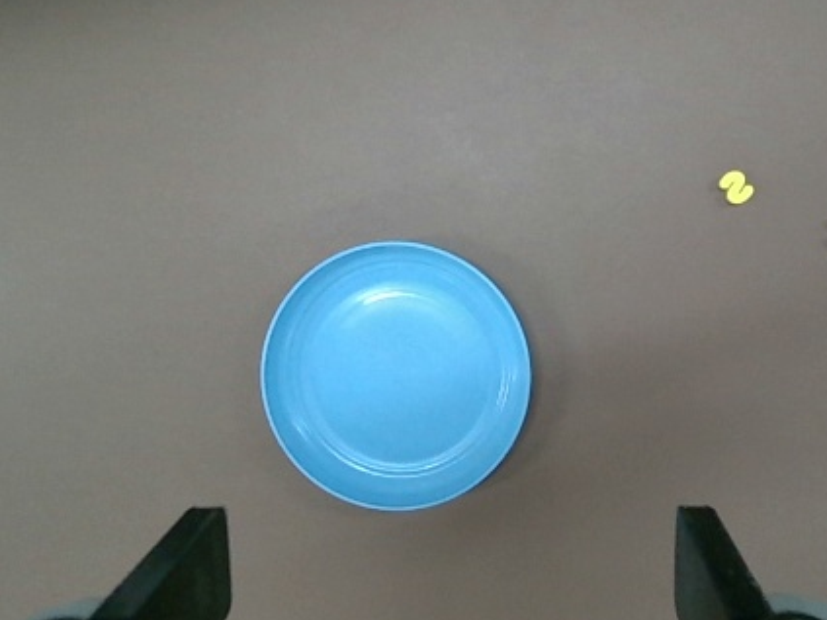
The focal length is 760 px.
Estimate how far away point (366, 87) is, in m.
0.577
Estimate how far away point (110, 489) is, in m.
0.583
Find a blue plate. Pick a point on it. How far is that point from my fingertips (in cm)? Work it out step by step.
Where the fingertips would meet: pixel (455, 522), depth ~ 16.4 cm
Blue plate: pixel (393, 354), depth ~ 57.0 cm
Ahead = object depth - fingertip depth = 57.0 - 16.4 = 40.6 cm
Right of the fingertips ~ -7.1 cm
Down from the fingertips ~ 2.7 cm
Total distance = sqrt(ahead**2 + right**2 + down**2) = sqrt(40.6**2 + (-7.1)**2 + 2.7**2) = 41.3 cm
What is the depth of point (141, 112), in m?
0.581
